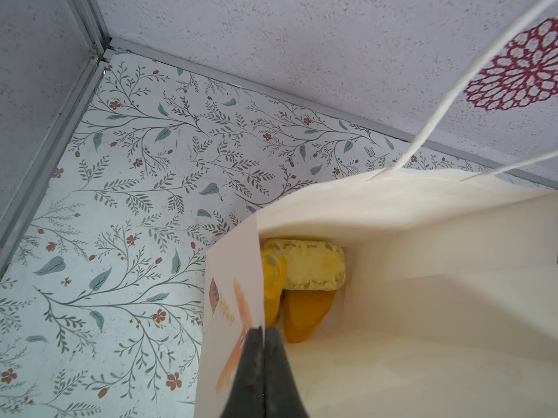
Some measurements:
Q1. left/right distance from the fingertips to the square yellow loaf
A1. right: 0.056 m

Q2. In this picture, how far from the camera is the square yellow loaf?
A2. roughly 0.241 m

